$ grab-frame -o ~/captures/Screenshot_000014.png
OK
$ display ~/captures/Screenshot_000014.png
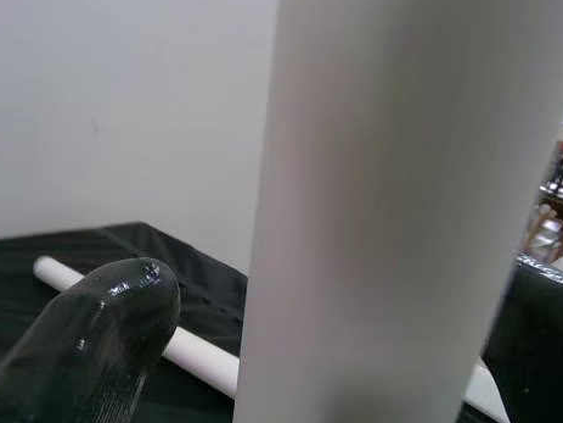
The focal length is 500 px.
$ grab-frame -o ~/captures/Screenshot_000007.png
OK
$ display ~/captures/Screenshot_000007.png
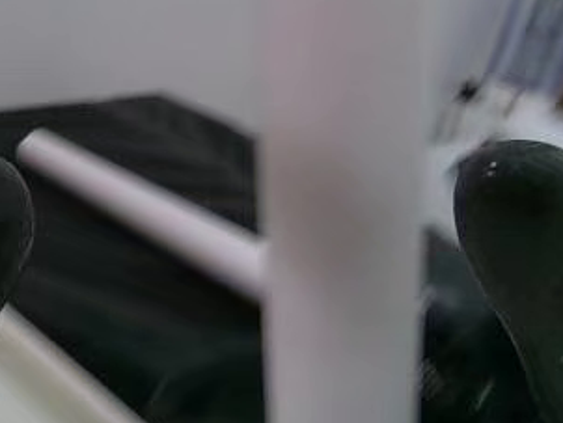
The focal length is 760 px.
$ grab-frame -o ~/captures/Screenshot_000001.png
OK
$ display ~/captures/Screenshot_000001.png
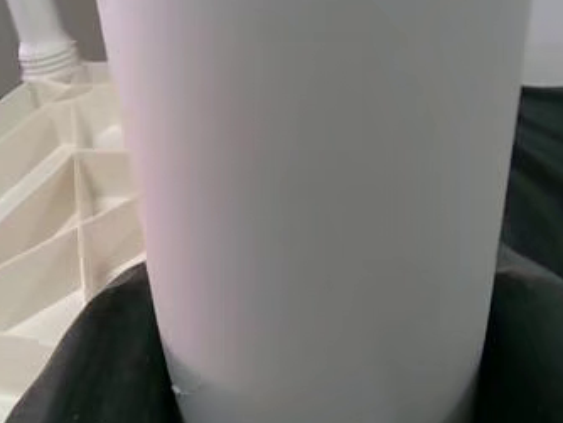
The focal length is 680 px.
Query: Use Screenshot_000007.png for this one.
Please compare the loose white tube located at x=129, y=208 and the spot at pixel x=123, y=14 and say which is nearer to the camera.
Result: Comparing the loose white tube located at x=129, y=208 and the spot at pixel x=123, y=14, the smaller distance from the camera belongs to the loose white tube located at x=129, y=208.
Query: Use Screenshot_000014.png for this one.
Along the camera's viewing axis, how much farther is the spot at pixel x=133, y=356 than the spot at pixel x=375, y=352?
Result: Relative to the spot at pixel x=375, y=352, the spot at pixel x=133, y=356 is further back by 0.021 metres.
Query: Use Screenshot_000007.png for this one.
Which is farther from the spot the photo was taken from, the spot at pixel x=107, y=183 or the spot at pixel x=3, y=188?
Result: Looking at the spot at pixel x=107, y=183 and the spot at pixel x=3, y=188, the one further back is the spot at pixel x=107, y=183.
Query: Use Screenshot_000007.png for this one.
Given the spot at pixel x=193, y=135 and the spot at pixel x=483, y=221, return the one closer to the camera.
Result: Between the spot at pixel x=193, y=135 and the spot at pixel x=483, y=221, the one that comes first in depth is the spot at pixel x=483, y=221.
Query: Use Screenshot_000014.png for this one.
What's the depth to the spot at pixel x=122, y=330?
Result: The image puts the spot at pixel x=122, y=330 at a depth of 0.074 metres.
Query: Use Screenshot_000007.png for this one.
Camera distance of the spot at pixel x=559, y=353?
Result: The spot at pixel x=559, y=353 appears at a camera distance of 0.087 metres.
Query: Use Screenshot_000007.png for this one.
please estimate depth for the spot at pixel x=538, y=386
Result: Looking through the camera, the spot at pixel x=538, y=386 is about 0.091 metres away.
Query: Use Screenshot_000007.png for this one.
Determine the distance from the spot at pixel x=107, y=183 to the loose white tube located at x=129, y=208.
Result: Measured point to point, the spot at pixel x=107, y=183 and the loose white tube located at x=129, y=208 are 0.032 metres apart.
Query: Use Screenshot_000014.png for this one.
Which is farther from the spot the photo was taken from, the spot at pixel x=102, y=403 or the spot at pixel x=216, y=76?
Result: Ranking the spot at pixel x=102, y=403 and the spot at pixel x=216, y=76 by depth, the farther comes out as the spot at pixel x=216, y=76.
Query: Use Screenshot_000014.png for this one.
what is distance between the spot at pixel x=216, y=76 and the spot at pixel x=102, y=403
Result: As the crow flies, the spot at pixel x=216, y=76 to the spot at pixel x=102, y=403 is 0.779 metres.
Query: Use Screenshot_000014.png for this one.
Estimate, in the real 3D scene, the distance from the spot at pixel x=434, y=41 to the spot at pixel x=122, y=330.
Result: Going straight from the spot at pixel x=434, y=41 to the spot at pixel x=122, y=330 covers 0.059 metres.
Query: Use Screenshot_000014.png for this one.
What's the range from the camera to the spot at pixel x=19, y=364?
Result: The spot at pixel x=19, y=364 has a depth from the camera of 0.060 metres.
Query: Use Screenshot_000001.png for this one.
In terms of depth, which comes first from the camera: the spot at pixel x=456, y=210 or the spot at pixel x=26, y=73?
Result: Between the spot at pixel x=456, y=210 and the spot at pixel x=26, y=73, the one that comes first in depth is the spot at pixel x=456, y=210.
